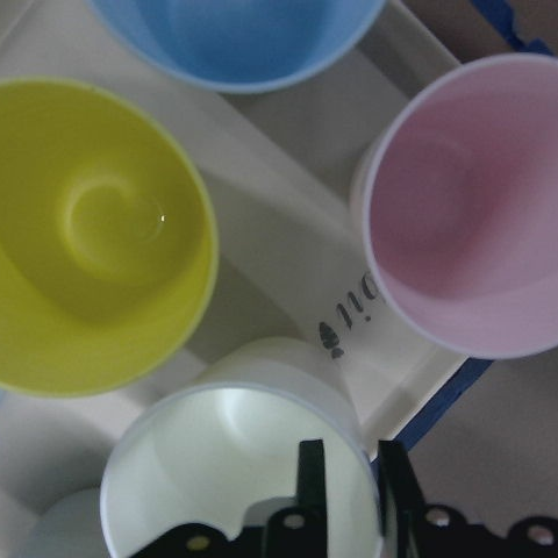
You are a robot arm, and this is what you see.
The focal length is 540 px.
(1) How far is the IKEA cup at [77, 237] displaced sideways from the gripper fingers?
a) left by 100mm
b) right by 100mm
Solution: a
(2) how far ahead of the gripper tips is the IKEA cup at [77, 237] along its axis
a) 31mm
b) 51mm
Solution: b
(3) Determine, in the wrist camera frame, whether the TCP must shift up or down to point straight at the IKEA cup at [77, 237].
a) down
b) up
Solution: b
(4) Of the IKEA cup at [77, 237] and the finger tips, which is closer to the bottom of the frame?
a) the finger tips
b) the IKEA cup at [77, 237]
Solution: a
